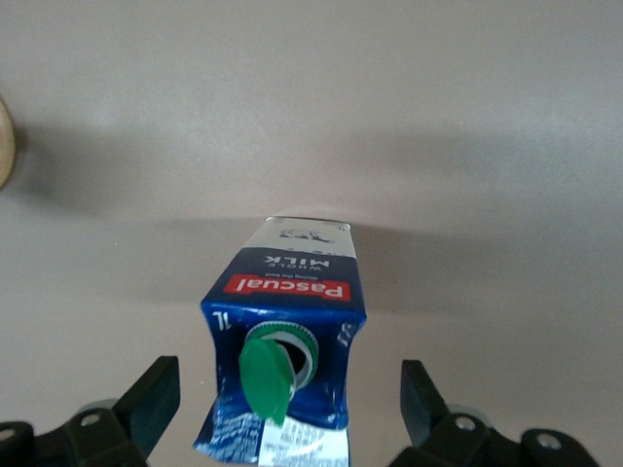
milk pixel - (287, 322)
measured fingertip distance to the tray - not found
